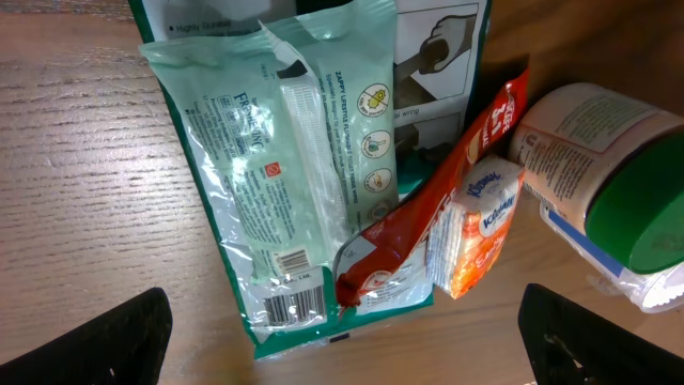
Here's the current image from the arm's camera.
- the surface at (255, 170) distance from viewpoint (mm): 127
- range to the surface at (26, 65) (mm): 121
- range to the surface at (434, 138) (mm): 169
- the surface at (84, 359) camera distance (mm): 66
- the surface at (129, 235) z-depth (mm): 171
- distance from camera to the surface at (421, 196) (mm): 153
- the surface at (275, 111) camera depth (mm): 117
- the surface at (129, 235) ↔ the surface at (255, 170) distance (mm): 91
